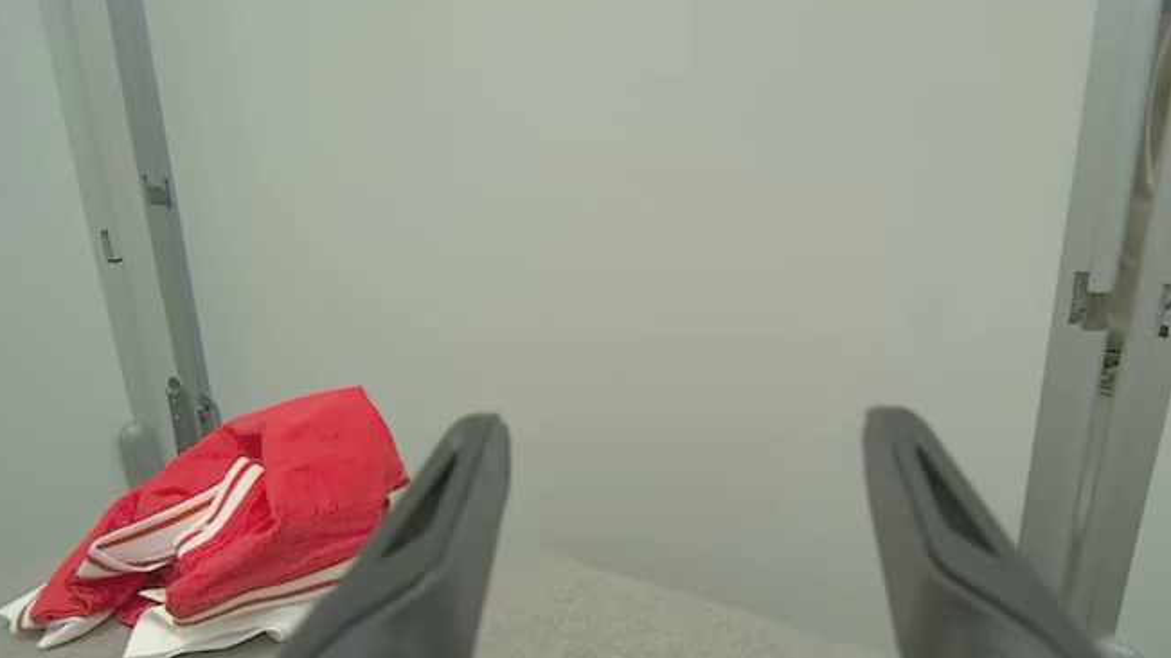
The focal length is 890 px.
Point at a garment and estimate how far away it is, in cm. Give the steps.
Location: (267, 502)
Endpoints: (9, 619), (393, 443)
Size in the image = √((393 - 9)² + (619 - 443)²) = 422 px
True size ≈ 20.9 cm
Depth = focal length × true size / size in the image = 890 × 20.9 / 422 = 44.1 cm
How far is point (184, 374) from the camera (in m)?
1.075
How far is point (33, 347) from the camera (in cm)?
90.1
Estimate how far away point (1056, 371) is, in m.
0.602
